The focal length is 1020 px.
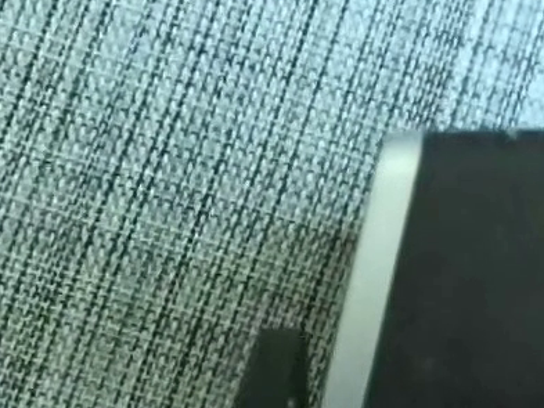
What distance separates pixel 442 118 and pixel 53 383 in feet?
0.35

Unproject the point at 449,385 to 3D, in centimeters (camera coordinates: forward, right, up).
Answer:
(13.8, 2.5, -2.5)

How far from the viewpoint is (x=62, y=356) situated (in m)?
0.23

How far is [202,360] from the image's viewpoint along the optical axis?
23.3cm

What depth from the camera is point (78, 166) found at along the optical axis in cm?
23.9

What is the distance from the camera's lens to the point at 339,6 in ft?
0.79

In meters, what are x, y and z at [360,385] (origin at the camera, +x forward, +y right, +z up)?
(0.139, 0.012, -0.025)

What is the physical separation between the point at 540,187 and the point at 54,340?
0.13 m

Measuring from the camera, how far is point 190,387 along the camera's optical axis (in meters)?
0.23

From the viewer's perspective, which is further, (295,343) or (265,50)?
(265,50)

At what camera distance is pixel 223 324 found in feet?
0.77

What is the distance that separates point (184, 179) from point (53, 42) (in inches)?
1.74

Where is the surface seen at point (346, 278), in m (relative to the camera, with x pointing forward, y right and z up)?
(0.232, 0.017, -0.017)

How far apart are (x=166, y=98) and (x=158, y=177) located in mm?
19

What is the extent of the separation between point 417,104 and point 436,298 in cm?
10.3

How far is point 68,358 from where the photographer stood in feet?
0.77

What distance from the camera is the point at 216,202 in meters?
0.24

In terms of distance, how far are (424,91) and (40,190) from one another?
0.299 ft

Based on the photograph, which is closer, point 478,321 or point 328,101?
point 478,321

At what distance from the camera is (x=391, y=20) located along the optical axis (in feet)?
0.79

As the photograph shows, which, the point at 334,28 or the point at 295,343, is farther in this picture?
the point at 334,28
